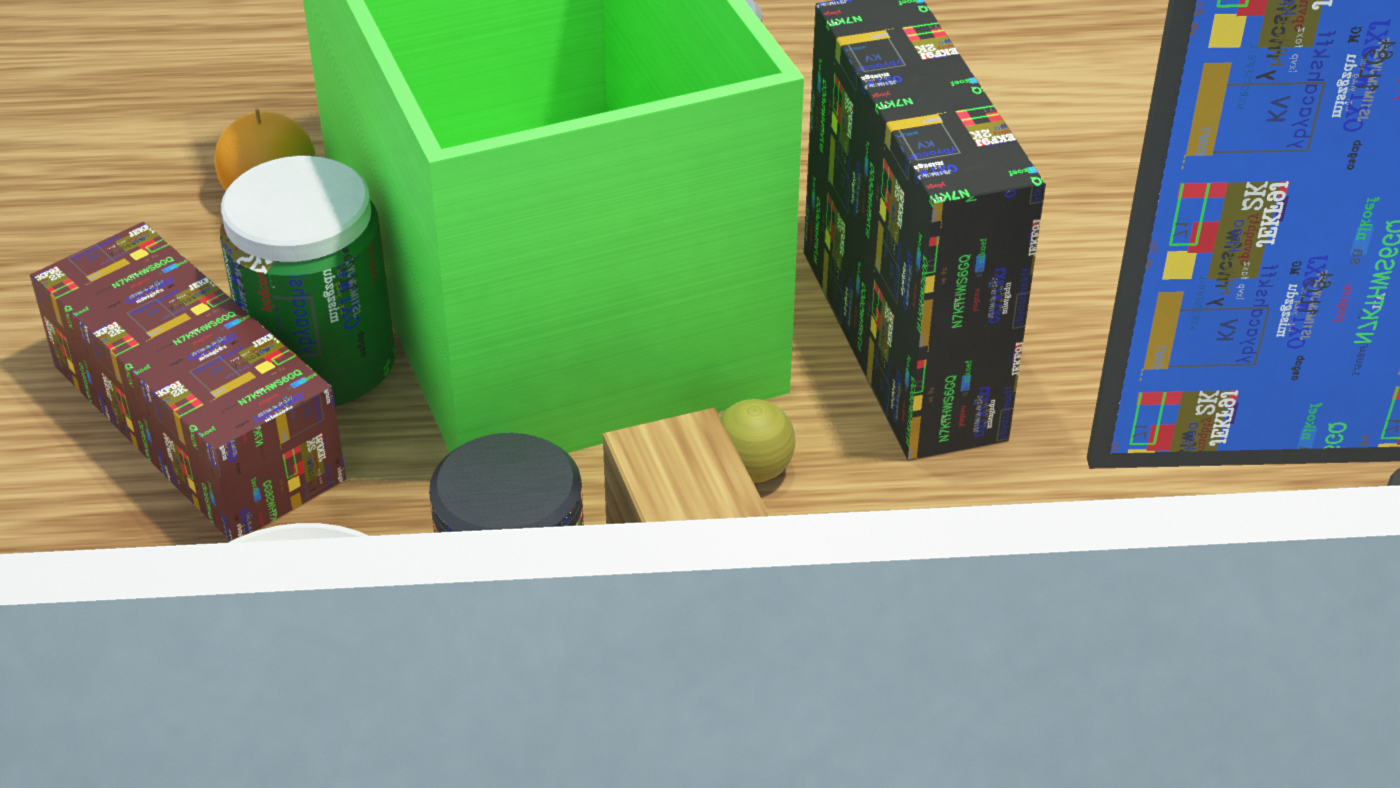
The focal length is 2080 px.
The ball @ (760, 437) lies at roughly 45 in from the camera.
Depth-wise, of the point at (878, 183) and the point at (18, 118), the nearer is the point at (878, 183).
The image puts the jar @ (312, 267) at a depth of 45 in.
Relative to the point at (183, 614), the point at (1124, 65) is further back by 34 in.
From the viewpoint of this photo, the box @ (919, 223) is 43 in away.
